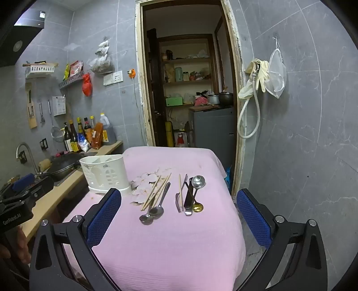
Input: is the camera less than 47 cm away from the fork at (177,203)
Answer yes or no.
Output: yes
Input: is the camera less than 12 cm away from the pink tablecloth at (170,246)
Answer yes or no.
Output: no
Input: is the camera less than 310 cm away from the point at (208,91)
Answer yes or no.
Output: yes
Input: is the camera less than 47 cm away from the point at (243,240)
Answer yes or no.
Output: yes
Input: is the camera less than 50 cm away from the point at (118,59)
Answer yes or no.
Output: no
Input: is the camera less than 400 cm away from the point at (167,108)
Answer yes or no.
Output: yes
